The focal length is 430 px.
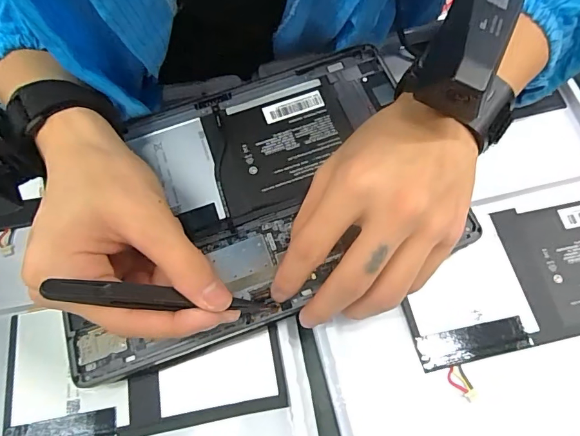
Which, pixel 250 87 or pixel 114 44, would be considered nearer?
pixel 114 44

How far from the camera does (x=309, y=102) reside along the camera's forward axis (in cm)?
31.2

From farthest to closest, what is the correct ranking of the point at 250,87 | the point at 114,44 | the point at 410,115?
the point at 250,87, the point at 114,44, the point at 410,115

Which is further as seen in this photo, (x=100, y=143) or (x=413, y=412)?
(x=413, y=412)

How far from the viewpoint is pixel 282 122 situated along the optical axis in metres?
0.31

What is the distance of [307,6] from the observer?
0.27m

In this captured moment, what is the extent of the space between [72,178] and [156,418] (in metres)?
0.15

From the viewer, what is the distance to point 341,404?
262 mm

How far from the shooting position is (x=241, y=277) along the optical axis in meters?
0.27

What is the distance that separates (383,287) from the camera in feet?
0.74

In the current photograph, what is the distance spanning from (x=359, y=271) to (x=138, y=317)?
0.357 ft

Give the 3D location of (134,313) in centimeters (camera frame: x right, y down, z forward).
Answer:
(-7.3, 4.4, 20.2)

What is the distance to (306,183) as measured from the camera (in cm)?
28.9

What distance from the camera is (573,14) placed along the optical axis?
0.848ft

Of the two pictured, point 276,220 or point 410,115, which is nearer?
point 410,115

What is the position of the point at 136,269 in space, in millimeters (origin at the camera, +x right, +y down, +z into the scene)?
(-87, 29, 243)

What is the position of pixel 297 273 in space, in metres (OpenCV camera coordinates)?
(0.004, 0.030, 0.233)

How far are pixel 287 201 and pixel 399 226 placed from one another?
9.5 cm

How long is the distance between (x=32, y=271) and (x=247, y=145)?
15.6cm

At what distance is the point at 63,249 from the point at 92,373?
9.2 centimetres

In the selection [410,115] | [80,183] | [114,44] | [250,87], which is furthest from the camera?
[250,87]

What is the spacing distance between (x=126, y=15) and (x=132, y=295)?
5.55 inches

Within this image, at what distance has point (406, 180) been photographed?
0.21m
